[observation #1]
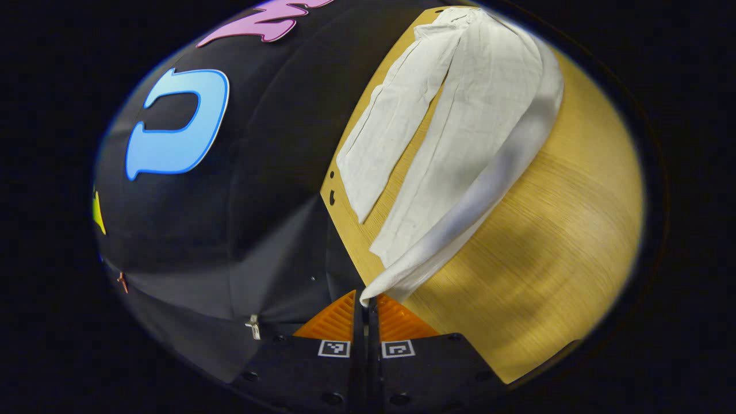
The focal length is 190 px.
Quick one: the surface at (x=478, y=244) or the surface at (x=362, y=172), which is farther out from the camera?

the surface at (x=362, y=172)

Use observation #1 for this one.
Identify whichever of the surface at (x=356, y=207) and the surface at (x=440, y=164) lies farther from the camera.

the surface at (x=356, y=207)

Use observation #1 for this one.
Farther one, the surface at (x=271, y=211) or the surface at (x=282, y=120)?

the surface at (x=271, y=211)

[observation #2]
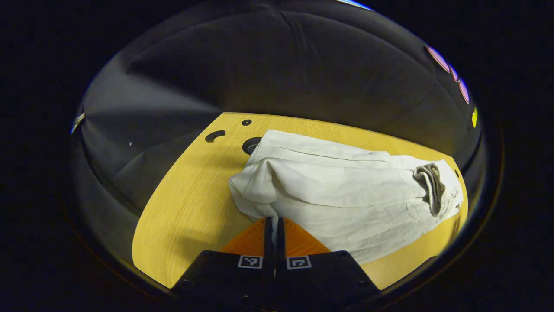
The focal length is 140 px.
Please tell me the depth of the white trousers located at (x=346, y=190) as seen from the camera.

16.7 centimeters

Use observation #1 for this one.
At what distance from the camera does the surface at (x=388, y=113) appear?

34.1 centimeters

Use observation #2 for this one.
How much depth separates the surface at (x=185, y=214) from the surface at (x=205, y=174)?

5.1 centimeters

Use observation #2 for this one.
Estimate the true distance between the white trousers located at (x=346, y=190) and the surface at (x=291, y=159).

9.4 centimeters

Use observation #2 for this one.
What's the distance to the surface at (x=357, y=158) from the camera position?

21.1 centimeters

